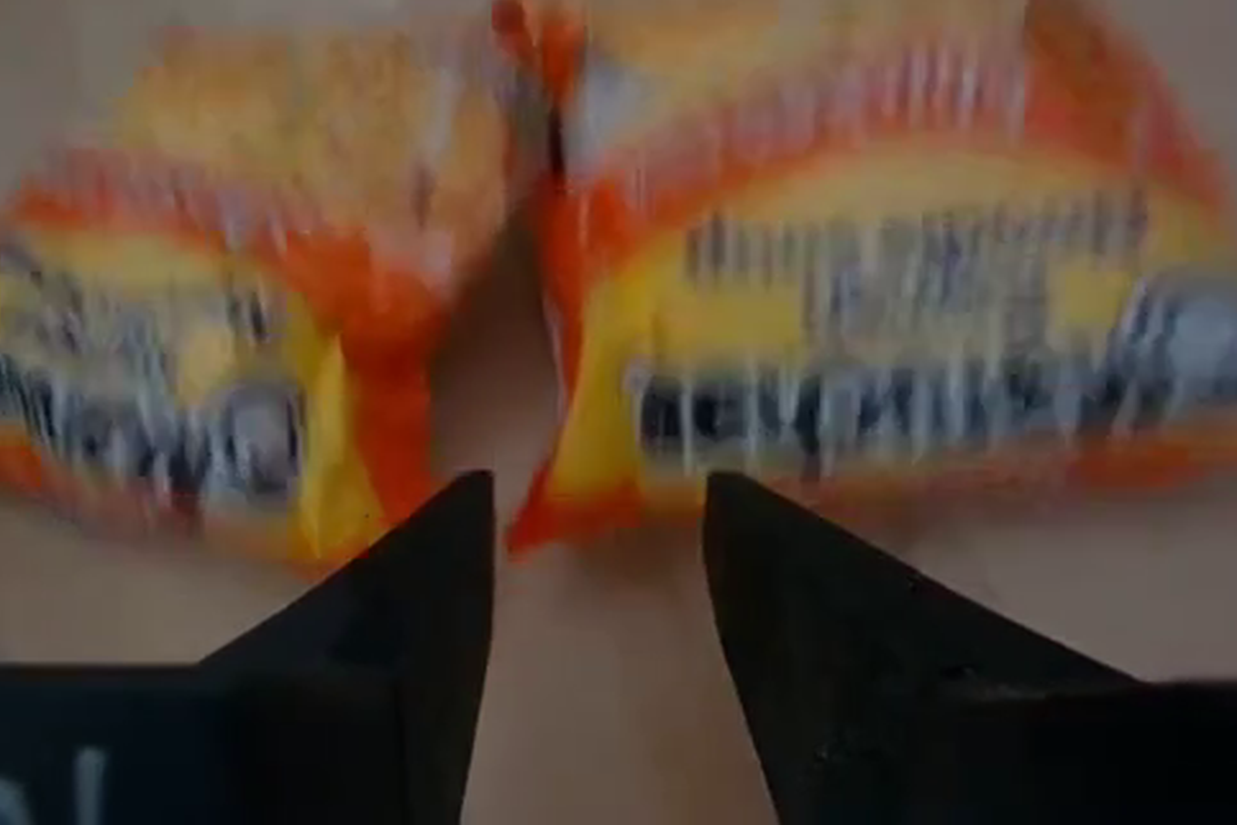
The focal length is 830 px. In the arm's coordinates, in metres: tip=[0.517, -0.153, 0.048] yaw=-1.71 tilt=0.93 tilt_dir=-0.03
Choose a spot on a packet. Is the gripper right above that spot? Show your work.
Packet: pixel (900, 285)
Going straight down, the gripper lands at: (633, 611)
Error right in the image ≈ 0.044 m
Error up in the image ≈ 0.037 m
Image right, in the arm's axes = (cos(yaw), sin(yaw)) = (cos(-1.71), sin(-1.71)) = (-0.139, -0.990)
Image up, in the arm's axes = (-sin(yaw), cos(yaw)) = (0.990, -0.139)
Move = error right · image right + error up · image up = 0.044 · (-0.139, -0.990) + 0.037 · (0.990, -0.139) = (0.031, -0.049) m
New position = tip + move = (0.517, -0.153) + (0.031, -0.049) = (0.548, -0.202) m
Distance to move = √(0.031² + (-0.049)²) = 0.058 m
Lined up (within 0.02 m)? 0.058 ≥ 0.02, so no
